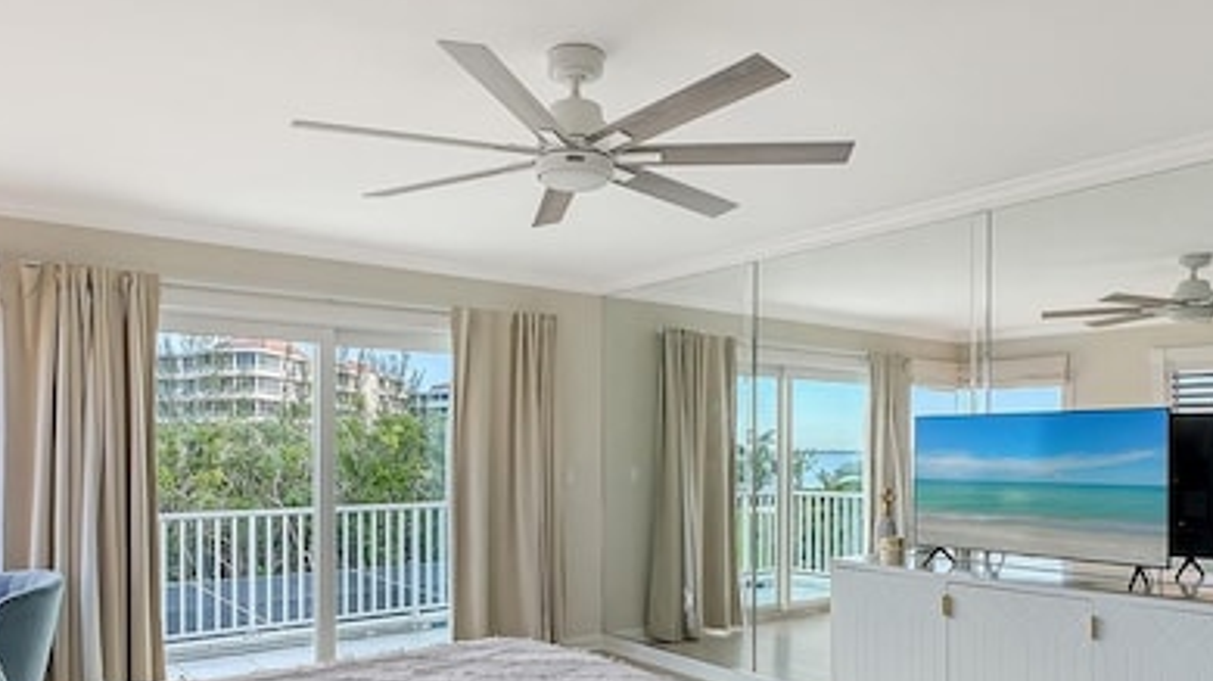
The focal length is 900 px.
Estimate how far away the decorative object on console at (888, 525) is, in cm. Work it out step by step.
Edge pixels: (887, 485), (891, 566)
Physical size ≈ 37.2 cm
Apparent size = √((891 - 887)² + (566 - 485)²) = 81 px
Distance from the camera = focal length × physical size / apparent size = 900 × 37.2 / 81 = 413.3 cm
